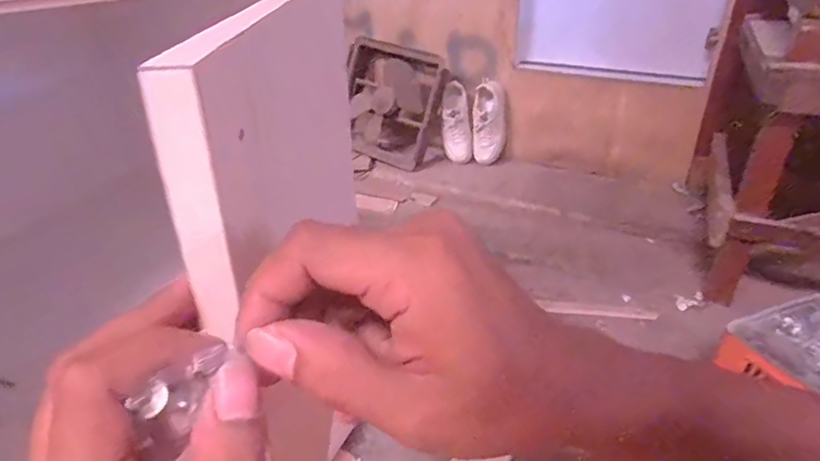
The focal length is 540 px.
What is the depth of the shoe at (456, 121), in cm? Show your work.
Edges: (452, 80), (458, 163)
Real size across the view ≈ 28.2 cm
Apparent size = √((458 - 452)² + (163 - 80)²) = 83 px
Distance from the camera = focal length × real size / apparent size = 540 × 28.2 / 83 = 183.5 cm
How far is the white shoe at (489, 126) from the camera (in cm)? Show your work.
Edges: (487, 78), (490, 164)
Real size across the view ≈ 29.0 cm
Apparent size = √((490 - 487)² + (164 - 78)²) = 86 px
Distance from the camera = focal length × real size / apparent size = 540 × 29.0 / 86 = 182.1 cm
